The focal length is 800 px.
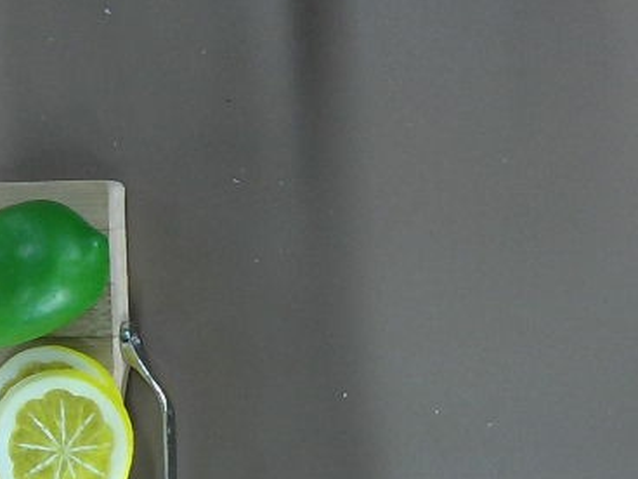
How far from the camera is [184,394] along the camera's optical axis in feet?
1.146

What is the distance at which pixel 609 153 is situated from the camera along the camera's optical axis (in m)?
0.323

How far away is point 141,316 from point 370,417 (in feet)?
0.353

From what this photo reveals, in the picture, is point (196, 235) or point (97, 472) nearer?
point (97, 472)

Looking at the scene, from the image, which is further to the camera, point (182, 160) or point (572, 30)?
point (182, 160)

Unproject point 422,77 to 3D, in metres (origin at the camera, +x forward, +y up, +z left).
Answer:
(0.332, 0.068, -0.043)

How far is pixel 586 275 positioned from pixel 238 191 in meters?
0.150

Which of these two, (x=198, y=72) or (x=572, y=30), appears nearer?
(x=572, y=30)

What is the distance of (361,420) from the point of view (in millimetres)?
340

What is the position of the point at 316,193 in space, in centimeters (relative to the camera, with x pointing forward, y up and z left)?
(33.9, 1.9, 0.1)

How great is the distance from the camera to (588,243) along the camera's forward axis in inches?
12.80

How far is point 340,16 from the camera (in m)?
0.335

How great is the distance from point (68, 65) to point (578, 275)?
0.235 m

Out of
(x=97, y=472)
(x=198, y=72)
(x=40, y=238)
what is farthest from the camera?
(x=198, y=72)

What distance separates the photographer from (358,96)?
1.101ft

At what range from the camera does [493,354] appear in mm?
332

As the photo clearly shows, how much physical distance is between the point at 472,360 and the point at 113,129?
0.182 metres

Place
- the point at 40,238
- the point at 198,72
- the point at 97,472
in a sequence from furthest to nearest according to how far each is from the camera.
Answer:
1. the point at 198,72
2. the point at 97,472
3. the point at 40,238

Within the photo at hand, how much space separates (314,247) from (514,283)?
0.278 feet

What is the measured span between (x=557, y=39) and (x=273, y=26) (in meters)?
0.118

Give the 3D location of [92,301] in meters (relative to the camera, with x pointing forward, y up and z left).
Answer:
(0.312, -0.024, 0.087)

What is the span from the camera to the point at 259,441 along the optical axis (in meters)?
0.346

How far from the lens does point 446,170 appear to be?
33.2 cm
